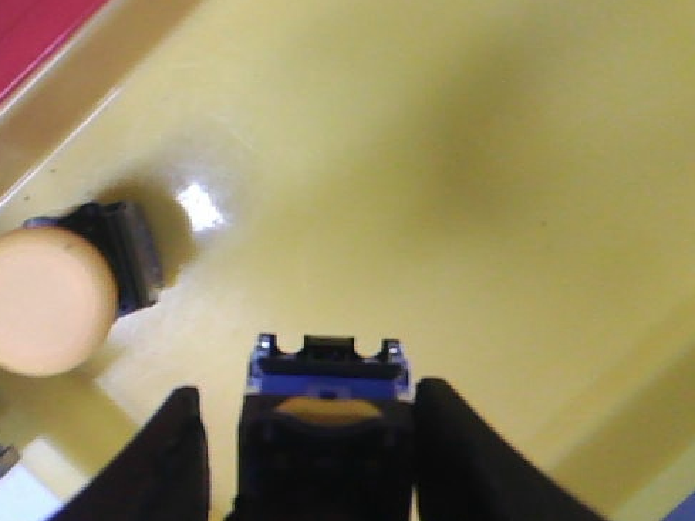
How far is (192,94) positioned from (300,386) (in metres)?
0.17

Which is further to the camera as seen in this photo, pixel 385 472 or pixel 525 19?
pixel 525 19

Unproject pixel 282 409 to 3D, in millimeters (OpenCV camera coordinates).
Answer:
(-10, 22, 105)

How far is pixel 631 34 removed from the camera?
0.26 m

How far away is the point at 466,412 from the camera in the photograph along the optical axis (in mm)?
101

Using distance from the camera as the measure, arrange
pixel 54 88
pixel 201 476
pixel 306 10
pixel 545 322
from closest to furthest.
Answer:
pixel 201 476 < pixel 54 88 < pixel 306 10 < pixel 545 322

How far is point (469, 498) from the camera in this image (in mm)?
85

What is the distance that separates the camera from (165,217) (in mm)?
253

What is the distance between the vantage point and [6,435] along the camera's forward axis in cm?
22.7

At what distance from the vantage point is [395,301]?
0.27 m

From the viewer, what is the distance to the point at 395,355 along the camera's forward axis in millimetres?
123

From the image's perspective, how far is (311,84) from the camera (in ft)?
0.82

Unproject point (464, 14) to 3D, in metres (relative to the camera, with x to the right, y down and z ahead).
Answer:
(0.041, -0.087, 0.251)

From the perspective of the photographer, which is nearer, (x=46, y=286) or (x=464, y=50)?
(x=46, y=286)

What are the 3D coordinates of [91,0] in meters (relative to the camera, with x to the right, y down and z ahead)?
(-0.080, -0.081, 0.213)

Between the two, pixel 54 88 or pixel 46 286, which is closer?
pixel 46 286

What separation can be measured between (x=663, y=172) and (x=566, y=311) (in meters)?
0.06

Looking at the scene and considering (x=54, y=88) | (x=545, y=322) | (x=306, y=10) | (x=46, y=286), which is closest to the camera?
(x=46, y=286)

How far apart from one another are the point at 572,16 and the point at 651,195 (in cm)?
7.1

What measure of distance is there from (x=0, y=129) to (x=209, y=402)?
0.399ft

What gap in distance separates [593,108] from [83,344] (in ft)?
0.63

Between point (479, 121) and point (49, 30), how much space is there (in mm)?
149

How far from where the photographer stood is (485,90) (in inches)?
10.04
